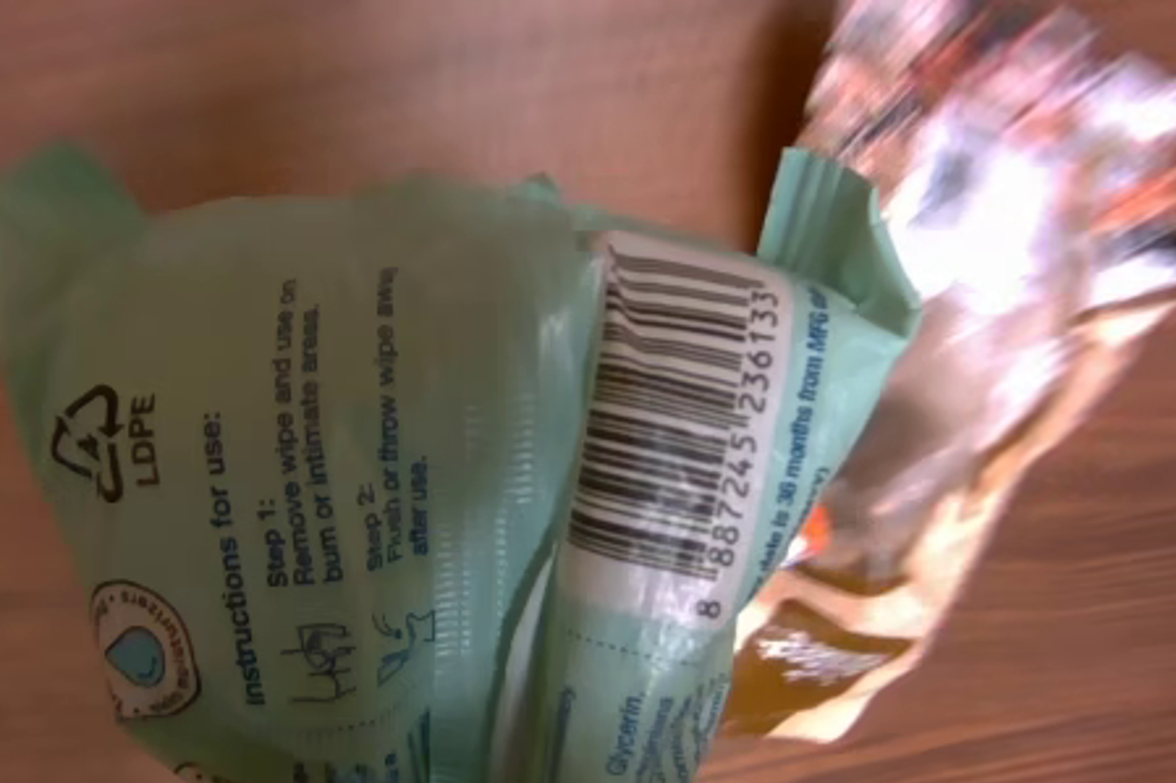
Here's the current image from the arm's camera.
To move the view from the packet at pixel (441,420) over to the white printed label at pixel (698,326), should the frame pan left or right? right
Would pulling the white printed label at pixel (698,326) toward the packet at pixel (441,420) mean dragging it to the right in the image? no
